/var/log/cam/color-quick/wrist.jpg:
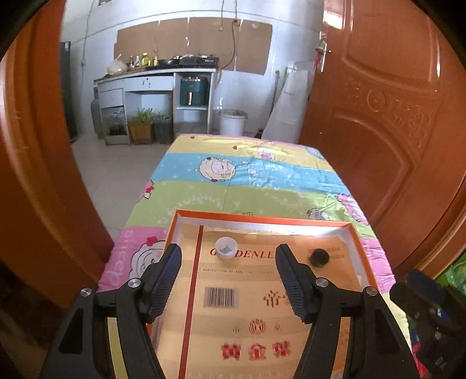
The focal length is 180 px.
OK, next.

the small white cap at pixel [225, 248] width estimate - 3.1 centimeters
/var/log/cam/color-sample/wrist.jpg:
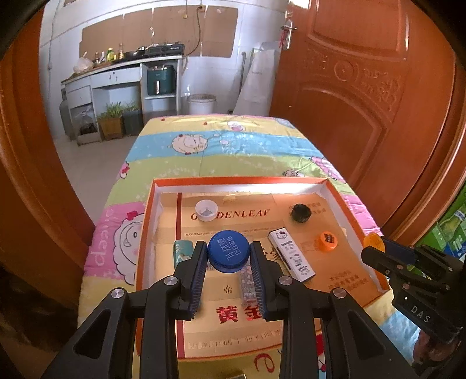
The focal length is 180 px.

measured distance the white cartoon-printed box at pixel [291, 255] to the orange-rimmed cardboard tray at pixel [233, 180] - 13.7 centimeters
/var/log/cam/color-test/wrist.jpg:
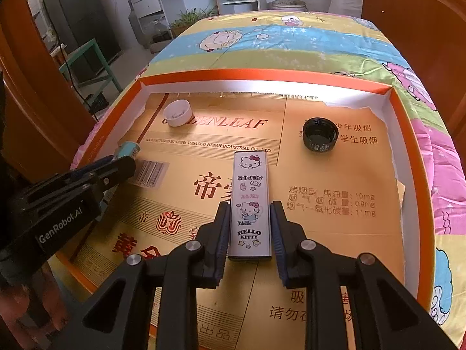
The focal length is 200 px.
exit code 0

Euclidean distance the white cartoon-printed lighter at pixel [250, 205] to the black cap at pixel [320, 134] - 8.7 centimeters
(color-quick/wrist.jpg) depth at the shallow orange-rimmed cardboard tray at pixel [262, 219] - 26.5 centimeters
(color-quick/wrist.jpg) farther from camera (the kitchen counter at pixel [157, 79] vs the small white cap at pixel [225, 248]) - The kitchen counter
